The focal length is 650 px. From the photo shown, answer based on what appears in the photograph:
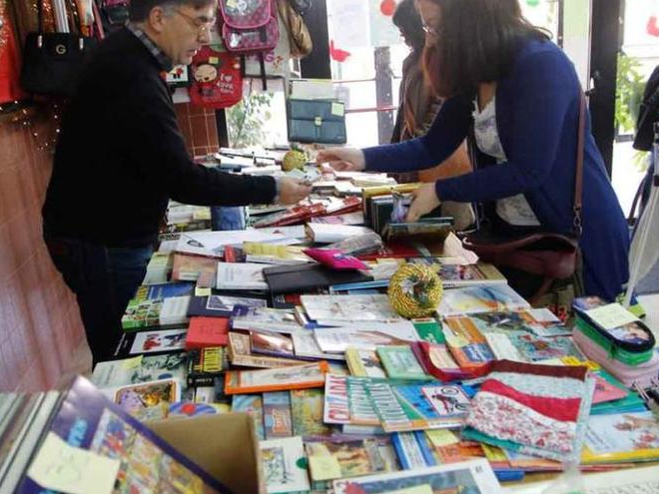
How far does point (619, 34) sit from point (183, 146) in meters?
3.57

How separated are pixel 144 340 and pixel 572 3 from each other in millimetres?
3939

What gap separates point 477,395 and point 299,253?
92 centimetres

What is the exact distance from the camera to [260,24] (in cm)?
372

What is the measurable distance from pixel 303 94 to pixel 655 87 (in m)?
1.73

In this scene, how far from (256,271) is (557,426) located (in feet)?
3.18

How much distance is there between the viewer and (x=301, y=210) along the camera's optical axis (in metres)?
2.47

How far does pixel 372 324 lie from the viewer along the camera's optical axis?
147 cm

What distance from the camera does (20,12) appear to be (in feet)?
9.39

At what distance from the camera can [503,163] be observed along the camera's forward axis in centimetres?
165

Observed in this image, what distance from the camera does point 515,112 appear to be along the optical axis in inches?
63.4

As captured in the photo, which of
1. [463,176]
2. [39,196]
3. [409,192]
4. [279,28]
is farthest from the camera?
[279,28]

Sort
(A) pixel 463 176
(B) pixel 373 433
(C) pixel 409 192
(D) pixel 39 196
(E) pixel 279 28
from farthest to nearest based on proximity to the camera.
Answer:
(E) pixel 279 28, (D) pixel 39 196, (C) pixel 409 192, (A) pixel 463 176, (B) pixel 373 433

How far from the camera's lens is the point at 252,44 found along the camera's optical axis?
12.4ft

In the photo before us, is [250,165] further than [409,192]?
Yes

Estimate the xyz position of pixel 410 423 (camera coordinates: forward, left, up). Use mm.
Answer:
(1086, -135, -293)

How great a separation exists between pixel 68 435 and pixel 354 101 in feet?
13.2

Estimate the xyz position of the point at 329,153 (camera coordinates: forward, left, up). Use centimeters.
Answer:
(225, 0, 32)

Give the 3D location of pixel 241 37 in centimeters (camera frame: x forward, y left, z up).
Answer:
(377, 51, 121)

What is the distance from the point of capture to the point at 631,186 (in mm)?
5108

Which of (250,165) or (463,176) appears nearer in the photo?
(463,176)

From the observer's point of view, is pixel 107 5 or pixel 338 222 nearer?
pixel 338 222

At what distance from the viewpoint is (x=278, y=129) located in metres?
4.44
